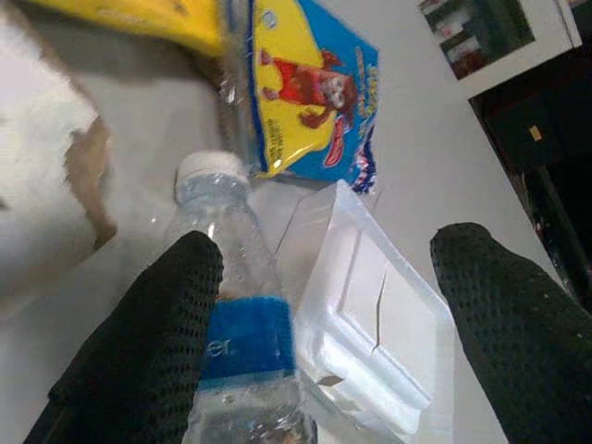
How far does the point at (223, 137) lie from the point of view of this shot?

182 millimetres.

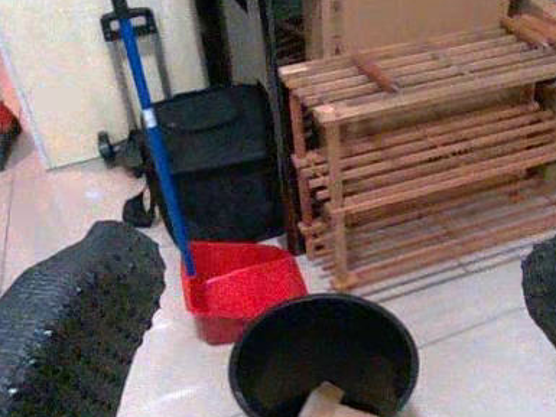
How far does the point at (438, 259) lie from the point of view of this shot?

1177 millimetres.

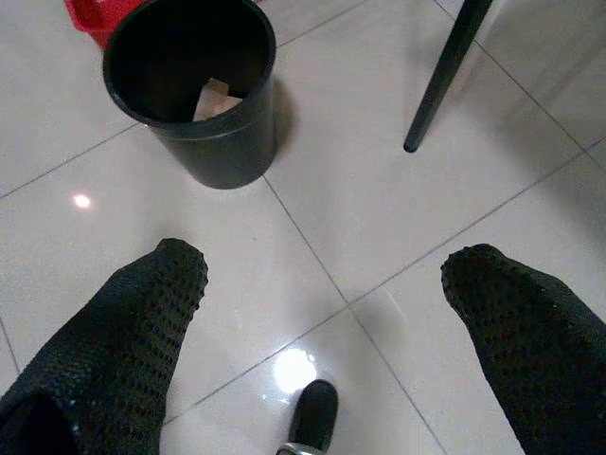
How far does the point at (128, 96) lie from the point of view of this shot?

548 millimetres.

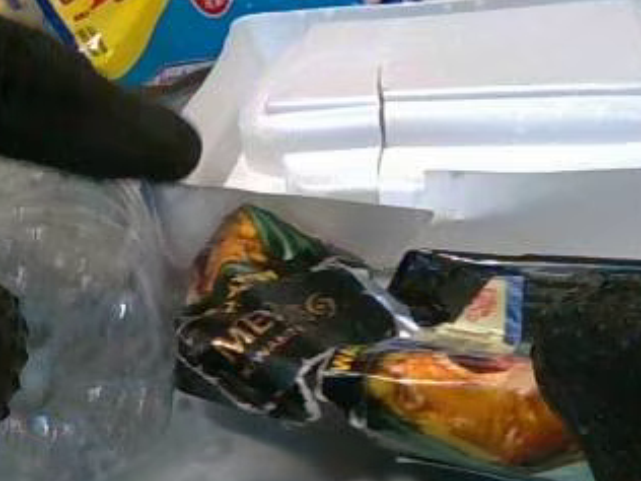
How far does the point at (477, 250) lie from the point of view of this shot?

175 millimetres.

